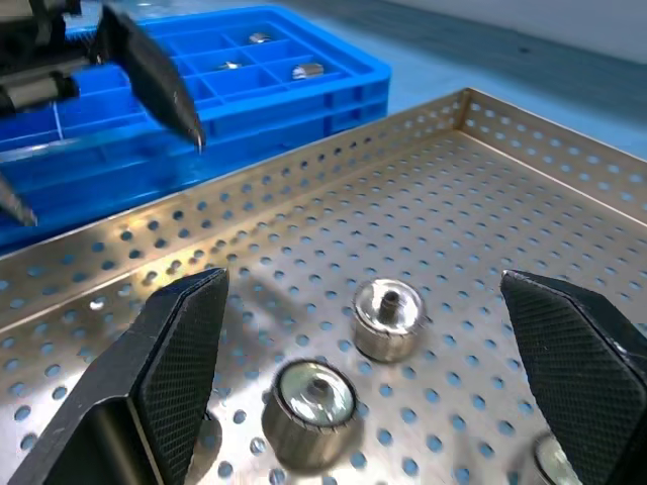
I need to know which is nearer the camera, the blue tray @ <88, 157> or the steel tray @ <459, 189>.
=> the blue tray
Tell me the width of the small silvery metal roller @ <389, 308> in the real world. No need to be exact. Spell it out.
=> three centimetres
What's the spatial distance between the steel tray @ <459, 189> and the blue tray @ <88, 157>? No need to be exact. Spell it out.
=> twenty-five centimetres
